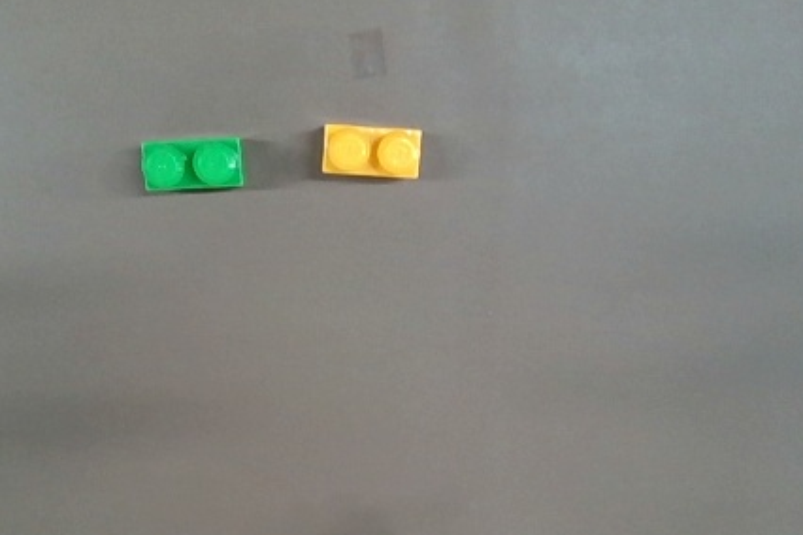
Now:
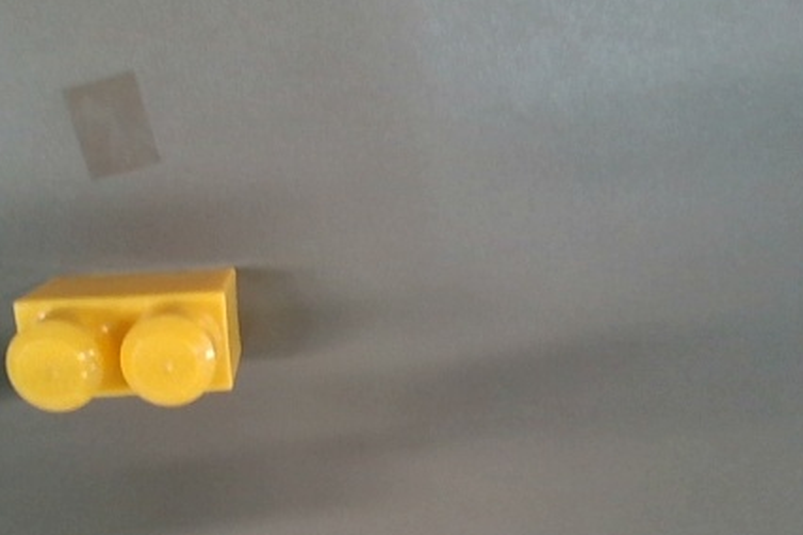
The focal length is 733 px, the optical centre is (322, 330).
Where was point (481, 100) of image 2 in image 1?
[542, 61]
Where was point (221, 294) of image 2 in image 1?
[418, 132]
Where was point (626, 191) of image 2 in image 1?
[609, 114]
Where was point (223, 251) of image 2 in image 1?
[411, 122]
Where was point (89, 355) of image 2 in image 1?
[363, 147]
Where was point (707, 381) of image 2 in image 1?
[643, 220]
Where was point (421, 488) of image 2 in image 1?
[491, 262]
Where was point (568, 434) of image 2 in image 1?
[569, 240]
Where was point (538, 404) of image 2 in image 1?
[555, 221]
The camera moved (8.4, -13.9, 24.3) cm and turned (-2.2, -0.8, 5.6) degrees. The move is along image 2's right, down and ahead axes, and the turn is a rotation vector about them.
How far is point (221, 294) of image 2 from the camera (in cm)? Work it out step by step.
Match in image 1: (418, 132)
Lens distortion: small
Without the rotation = (418, 132) rotated by (2.2, 0.8, -5.6) degrees = (408, 92)
Parallax in y = 92 − 294 = -202 px
Pixels from centre = 92 − 330 = -238 px
Depth = (focal length × move down − pixels from centre × move ahead) / parallax = (733 × (-13.9) − (-238) × 24.3) / (-202) = (-10188.7 − (-5783.4)) / (-202) = -4405.3 / (-202) = 21.8 cm
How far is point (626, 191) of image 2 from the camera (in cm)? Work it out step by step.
Match in image 1: (609, 114)
Lens distortion: small
Without the rotation = (609, 114) rotated by (2.2, 0.8, -5.6) degrees = (600, 54)
Parallax in y = 54 − 191 = -137 px
Pixels from centre = 54 − 330 = -276 px
Depth = (focal length × move down − pixels from centre × move ahead) / parallax = (733 × (-13.9) − (-276) × 24.3) / (-137) = (-10188.7 − (-6706.8)) / (-137) = -3481.9 / (-137) = 25.4 cm
